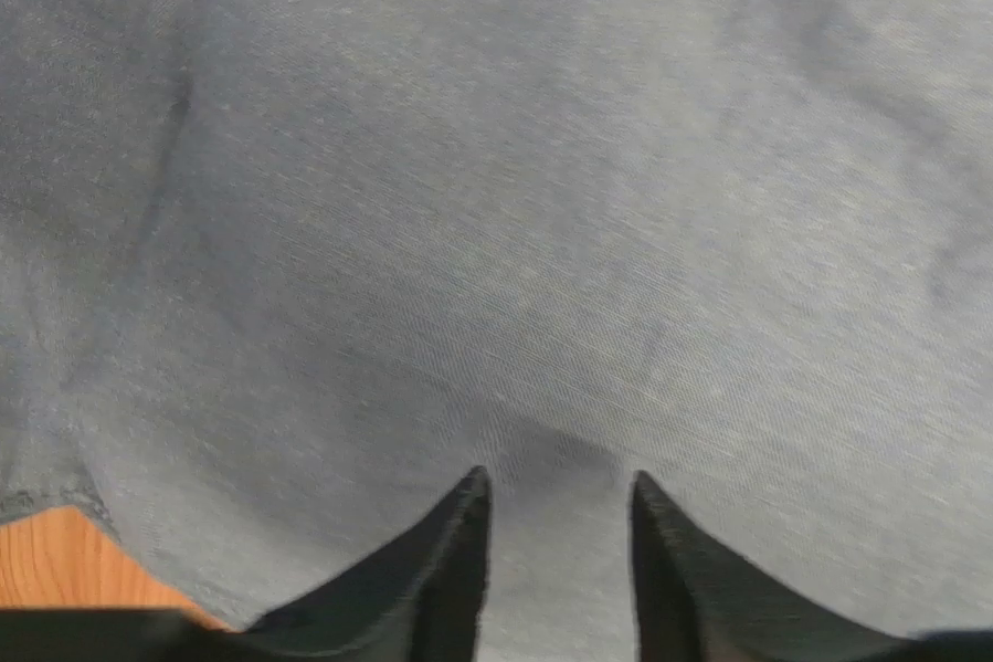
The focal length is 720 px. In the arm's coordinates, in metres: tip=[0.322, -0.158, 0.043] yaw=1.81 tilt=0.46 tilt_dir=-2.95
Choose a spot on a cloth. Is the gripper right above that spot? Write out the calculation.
Cloth: at (796, 250)
Spot straight below the gripper: (558, 421)
Offset right in the image: about 0.056 m
Offset up in the image: about 0.042 m
Image right, in the arm's axes = (cos(yaw), sin(yaw)) = (cos(1.81), sin(1.81)) = (-0.237, 0.972)
Image up, in the arm's axes = (-sin(yaw), cos(yaw)) = (-0.972, -0.237)
Move = offset right * image right + offset up * image up = 0.056 * (-0.237, 0.972) + 0.042 * (-0.972, -0.237) = (-0.054, 0.044) m
Target = tip + move = (0.322, -0.158) + (-0.054, 0.044) = (0.268, -0.114) m
Length of the move = sqrt((-0.054)^2 + 0.044^2) = 0.070 m
Lined up (within 0.02 m)? 0.070 >= 0.02, so no
